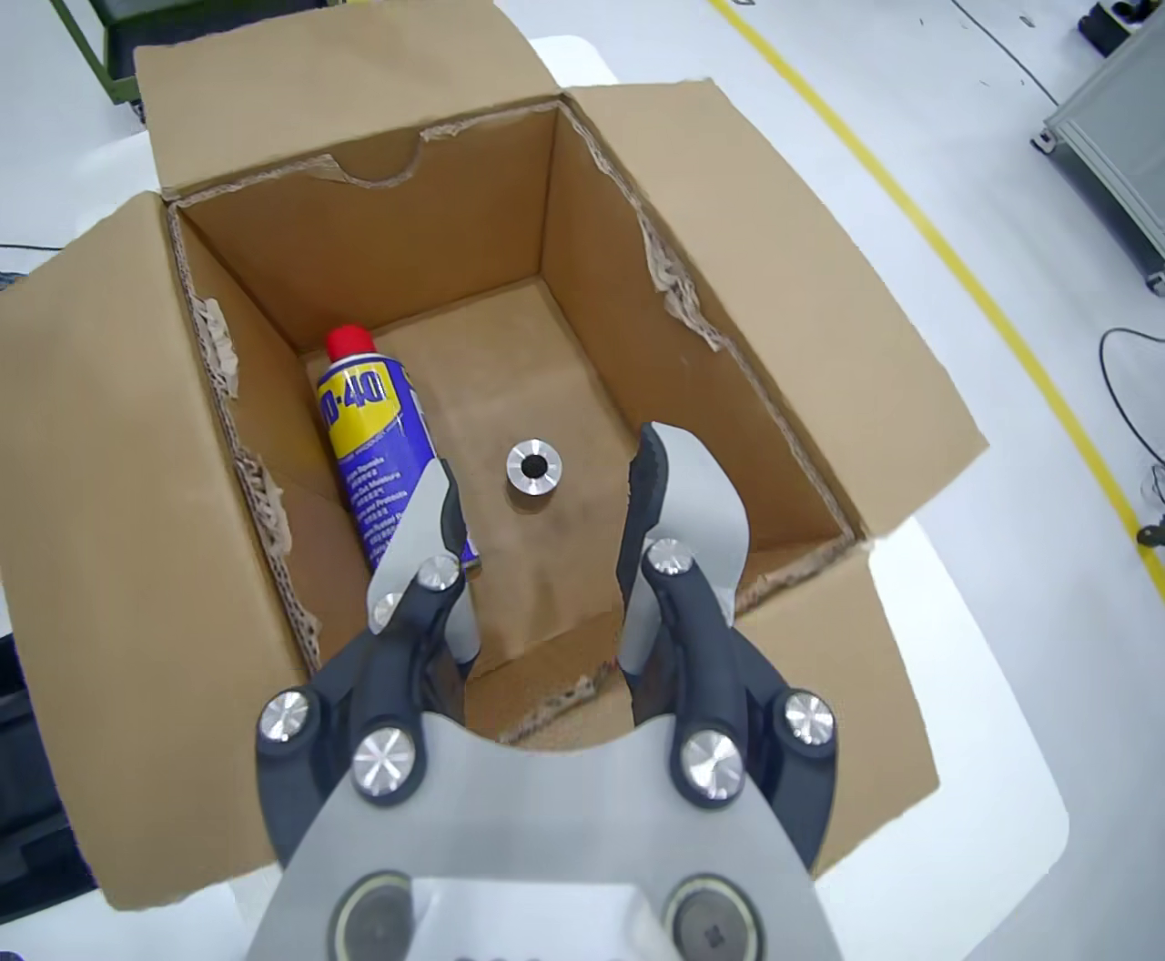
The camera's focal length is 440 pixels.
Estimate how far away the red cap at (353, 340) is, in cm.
30.0
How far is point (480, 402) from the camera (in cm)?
35.3
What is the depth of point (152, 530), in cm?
16.4
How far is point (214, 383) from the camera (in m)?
0.185
